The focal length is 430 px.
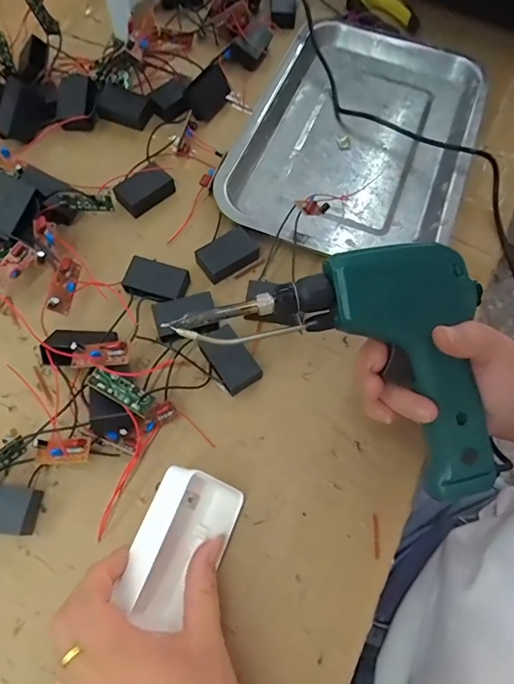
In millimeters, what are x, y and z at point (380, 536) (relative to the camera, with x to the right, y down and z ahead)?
(84, 134, 292)

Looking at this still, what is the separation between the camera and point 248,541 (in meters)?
0.290

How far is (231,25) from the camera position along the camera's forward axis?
0.467 meters

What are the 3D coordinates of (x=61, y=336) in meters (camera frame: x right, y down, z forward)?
(-0.152, -0.004, 0.332)

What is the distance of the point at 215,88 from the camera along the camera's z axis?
0.443 m

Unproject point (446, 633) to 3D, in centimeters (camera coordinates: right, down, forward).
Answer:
(11.6, 17.9, 26.1)

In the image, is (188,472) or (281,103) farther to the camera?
(281,103)

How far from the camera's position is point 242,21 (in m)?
0.458

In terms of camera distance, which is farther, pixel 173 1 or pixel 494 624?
pixel 173 1

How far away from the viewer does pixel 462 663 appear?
0.234 meters

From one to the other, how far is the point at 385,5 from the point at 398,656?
68.8cm

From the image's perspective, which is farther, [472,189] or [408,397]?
[472,189]

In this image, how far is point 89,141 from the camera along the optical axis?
418 millimetres

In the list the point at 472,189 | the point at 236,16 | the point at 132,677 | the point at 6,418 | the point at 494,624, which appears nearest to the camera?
the point at 132,677

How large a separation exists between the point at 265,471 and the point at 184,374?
3.81 inches

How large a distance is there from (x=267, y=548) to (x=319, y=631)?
0.186 feet

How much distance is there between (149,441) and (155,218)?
0.664 ft

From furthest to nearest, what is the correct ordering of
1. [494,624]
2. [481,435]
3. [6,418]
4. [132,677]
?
[6,418] → [481,435] → [494,624] → [132,677]

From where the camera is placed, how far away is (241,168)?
15.77 inches

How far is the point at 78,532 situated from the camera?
0.943ft

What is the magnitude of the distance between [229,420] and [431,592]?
195mm

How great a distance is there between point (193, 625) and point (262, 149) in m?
0.395

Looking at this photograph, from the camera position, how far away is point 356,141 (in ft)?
1.442
